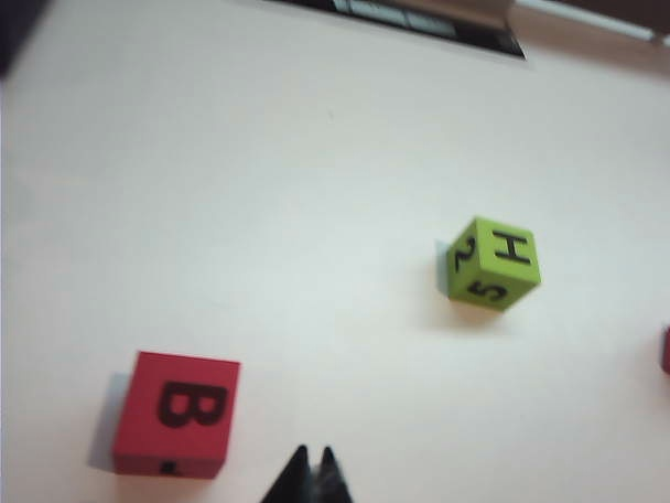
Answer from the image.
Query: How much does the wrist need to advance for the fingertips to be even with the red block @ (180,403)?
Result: 11 centimeters.
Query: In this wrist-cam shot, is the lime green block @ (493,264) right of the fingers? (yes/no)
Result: Yes.
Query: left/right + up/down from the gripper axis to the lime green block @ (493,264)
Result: Right 10 centimeters, down 10 centimeters.
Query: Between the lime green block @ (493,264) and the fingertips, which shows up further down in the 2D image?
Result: The fingertips.
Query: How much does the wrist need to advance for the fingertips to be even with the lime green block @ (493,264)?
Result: 26 centimeters.
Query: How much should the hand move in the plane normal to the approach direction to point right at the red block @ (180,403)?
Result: Left 8 centimeters, down 10 centimeters.
